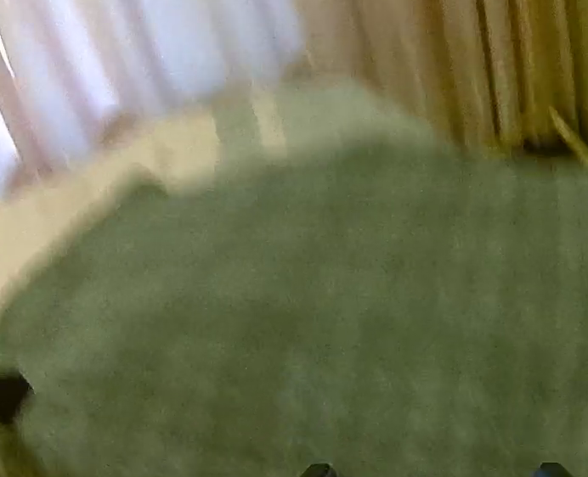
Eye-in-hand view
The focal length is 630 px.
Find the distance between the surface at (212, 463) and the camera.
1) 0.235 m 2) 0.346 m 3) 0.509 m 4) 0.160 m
4
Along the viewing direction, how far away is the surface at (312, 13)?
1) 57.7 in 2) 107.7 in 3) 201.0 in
1
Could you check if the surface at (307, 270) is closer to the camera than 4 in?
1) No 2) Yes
1
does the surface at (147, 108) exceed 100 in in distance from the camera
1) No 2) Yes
1
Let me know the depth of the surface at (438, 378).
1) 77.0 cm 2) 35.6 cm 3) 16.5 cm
3
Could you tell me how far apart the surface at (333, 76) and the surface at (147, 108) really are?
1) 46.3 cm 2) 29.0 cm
1
